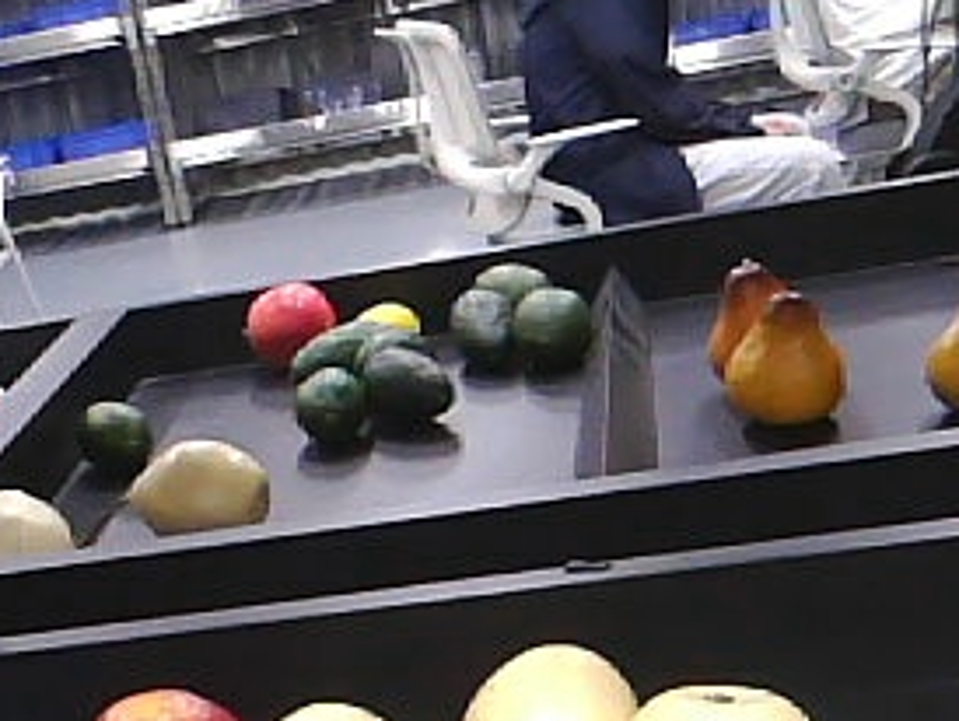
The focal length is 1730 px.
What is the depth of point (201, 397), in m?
1.524
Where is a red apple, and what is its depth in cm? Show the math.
Position in the image: (292, 316)
Opposite edges: (252, 350), (317, 291)
Span in pixels = √((317 - 252)² + (350 - 291)²) = 88 px
True span ≈ 7.8 cm
Depth = focal length × true span / span in pixels = 1730 × 7.8 / 88 = 153.3 cm
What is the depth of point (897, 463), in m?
0.863
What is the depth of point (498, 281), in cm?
148.2
